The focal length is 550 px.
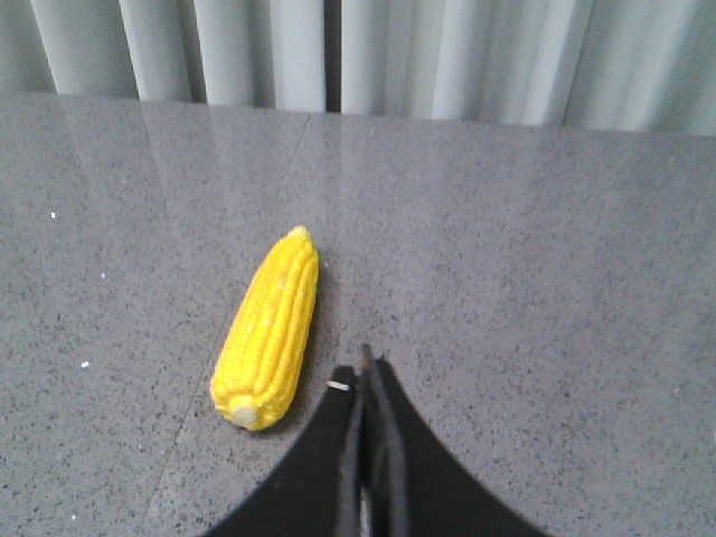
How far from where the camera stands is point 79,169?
57.0cm

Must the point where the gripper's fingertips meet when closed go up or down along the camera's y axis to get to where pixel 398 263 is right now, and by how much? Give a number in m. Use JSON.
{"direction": "up", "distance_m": 0.025}

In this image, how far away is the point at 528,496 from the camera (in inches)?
12.02

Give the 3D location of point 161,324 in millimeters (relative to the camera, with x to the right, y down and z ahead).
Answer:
(-139, 50, 399)

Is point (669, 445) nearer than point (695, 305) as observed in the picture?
Yes

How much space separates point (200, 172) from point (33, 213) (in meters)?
0.16

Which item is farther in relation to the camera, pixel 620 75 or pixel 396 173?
pixel 620 75

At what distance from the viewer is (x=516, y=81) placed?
2.208ft

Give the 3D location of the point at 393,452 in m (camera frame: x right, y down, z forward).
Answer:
(0.006, 0.028, 0.079)

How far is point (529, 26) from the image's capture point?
0.63m

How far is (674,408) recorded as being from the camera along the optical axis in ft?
1.16

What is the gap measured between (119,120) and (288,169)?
0.24 metres

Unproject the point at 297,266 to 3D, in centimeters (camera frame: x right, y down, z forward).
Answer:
(-4.0, 0.8, 38.7)

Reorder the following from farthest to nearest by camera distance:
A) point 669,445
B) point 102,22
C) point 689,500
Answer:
1. point 102,22
2. point 669,445
3. point 689,500

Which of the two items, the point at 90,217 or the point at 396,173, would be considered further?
the point at 396,173

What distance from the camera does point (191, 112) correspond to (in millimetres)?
688

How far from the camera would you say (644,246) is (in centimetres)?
48.7

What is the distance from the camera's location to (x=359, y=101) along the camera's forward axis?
704 millimetres

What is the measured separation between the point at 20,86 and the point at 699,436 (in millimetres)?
842

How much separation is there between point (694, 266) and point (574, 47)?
30.5 centimetres

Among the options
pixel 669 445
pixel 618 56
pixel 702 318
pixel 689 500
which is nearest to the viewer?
pixel 689 500

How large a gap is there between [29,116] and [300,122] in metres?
0.32

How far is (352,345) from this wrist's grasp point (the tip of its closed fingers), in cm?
27.4

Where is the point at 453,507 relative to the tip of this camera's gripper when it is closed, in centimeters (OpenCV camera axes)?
(0.9, -0.2, -5.1)

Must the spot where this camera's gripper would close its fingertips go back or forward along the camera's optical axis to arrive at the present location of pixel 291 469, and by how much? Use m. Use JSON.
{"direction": "back", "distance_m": 0.041}

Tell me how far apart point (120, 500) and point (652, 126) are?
2.260 ft

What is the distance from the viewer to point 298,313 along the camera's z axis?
354mm
